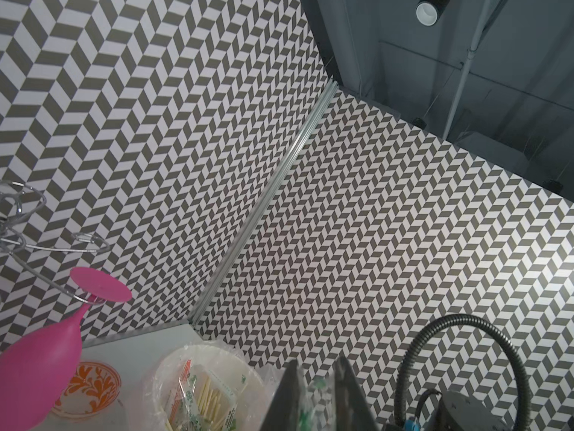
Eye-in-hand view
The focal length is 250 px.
1. Would you say the gripper sits to the left of the bag-lined white bucket at (164, 373)?
(a) Yes (b) No
b
2. In the picture, do the jaws of the gripper sit to the left or to the right of the pink goblet?
(a) left (b) right
b
3. After the gripper moves 0.3 meters in its pointing direction, are the fingertips short of the point level with the bag-lined white bucket at (164, 373)?
(a) No (b) Yes
a
4. Would the fingertips move past the pink goblet with the gripper advancing 0.08 meters?
(a) Yes (b) No
b
